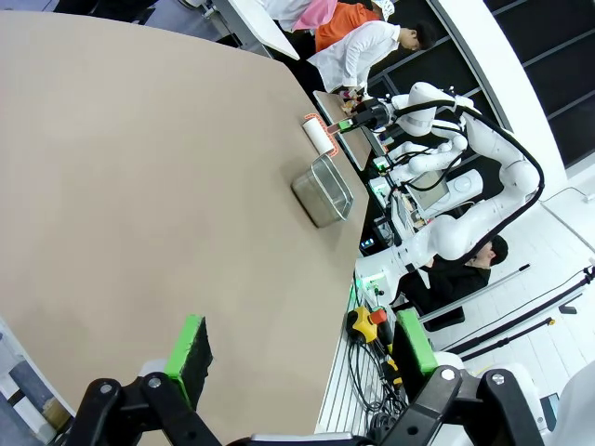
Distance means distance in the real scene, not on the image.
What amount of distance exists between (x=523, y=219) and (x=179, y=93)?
15.148 feet

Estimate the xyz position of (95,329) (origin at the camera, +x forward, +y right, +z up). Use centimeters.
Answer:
(20.6, -14.4, -7.2)

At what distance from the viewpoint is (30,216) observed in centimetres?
19.4

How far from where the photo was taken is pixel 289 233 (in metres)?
0.54

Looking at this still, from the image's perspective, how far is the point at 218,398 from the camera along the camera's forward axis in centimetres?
26.9

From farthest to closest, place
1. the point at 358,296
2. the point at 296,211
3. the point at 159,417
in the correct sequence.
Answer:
the point at 358,296 > the point at 296,211 > the point at 159,417

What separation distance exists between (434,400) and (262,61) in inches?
39.26

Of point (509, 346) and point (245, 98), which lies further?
point (509, 346)

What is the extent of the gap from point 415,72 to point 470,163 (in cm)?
151.0

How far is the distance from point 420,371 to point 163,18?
314.6cm

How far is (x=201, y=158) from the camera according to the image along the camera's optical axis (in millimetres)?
425

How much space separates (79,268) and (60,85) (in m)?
0.19

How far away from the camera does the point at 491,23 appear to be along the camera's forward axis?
3306mm

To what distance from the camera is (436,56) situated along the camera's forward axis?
12.613ft

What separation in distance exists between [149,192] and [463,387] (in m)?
0.31

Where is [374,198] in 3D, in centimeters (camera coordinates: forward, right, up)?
(213.5, 50.4, 19.7)

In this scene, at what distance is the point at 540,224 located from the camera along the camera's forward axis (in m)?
3.47

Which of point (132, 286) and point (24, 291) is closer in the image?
point (24, 291)

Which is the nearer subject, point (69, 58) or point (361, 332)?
point (69, 58)

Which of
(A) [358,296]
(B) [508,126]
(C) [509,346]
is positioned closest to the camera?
(A) [358,296]

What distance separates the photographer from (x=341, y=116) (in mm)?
2290

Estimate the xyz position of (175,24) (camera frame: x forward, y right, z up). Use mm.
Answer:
(2480, -1071, 1811)

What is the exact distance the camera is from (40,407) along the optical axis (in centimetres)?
14.7
